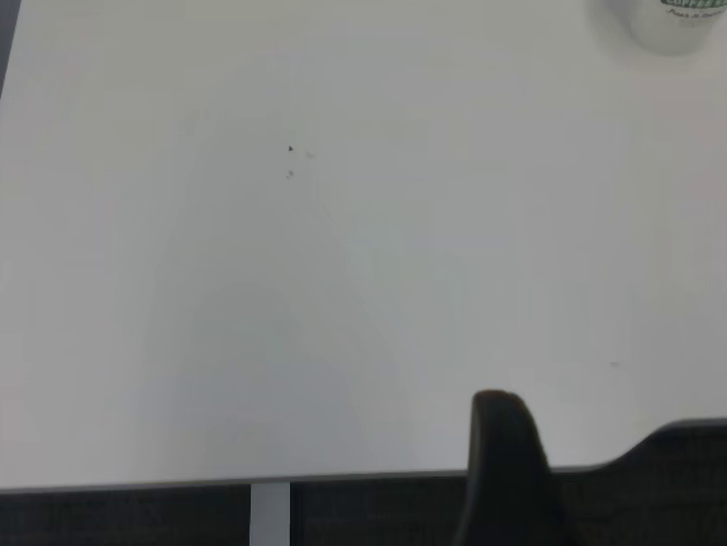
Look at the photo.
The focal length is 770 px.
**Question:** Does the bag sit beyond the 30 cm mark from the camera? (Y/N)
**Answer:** The camera can't see the bag from here.

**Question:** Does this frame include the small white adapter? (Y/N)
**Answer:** N

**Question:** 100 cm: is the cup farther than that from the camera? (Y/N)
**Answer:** N

